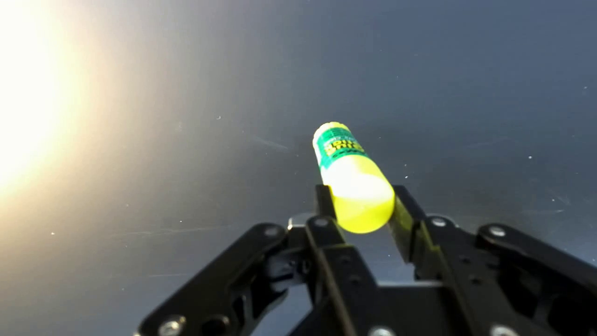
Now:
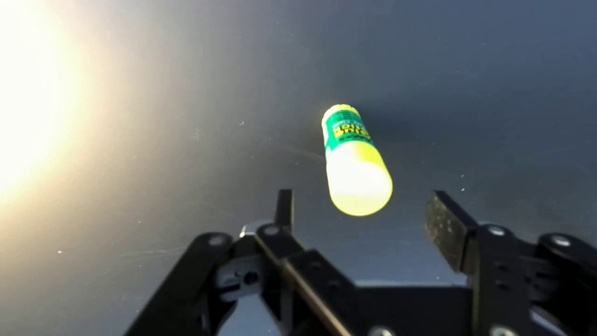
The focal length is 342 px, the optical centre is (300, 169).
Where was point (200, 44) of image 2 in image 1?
[183, 50]
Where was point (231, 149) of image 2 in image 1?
[209, 140]
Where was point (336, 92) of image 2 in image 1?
[299, 92]
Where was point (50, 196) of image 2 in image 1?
[47, 182]
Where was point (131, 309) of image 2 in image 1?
[118, 287]
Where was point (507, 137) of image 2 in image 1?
[441, 133]
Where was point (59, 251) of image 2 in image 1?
[52, 232]
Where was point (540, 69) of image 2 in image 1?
[464, 77]
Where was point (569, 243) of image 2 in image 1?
on the gripper
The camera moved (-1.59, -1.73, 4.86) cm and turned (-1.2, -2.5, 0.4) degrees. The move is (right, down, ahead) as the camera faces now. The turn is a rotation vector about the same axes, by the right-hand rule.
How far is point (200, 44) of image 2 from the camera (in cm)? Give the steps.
Same point in image 1: (183, 50)
Lens distortion: small
Corrected for the turn = (183, 50) rotated by (1.2, 2.5, -0.4) degrees = (198, 44)
Disparity in x = 198 - 200 = -2 px, too small to triangulate
Depth by eye ≈ 24.9 cm
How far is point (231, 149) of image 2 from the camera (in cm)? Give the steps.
Same point in image 1: (209, 140)
Lens distortion: small
Corrected for the turn = (209, 140) rotated by (1.2, 2.5, -0.4) degrees = (224, 134)
Disparity in y = 134 - 149 = -15 px
Pixels from centre = 134 - 169 = -35 px
Depth = (focal length * move down - pixels from centre * move ahead) / disparity = (342 * (-1.73) - (-35) * 4.86) / (-15) = (-591.66 - (-170.1)) / (-15) = -421.56 / (-15) = 28.1 cm
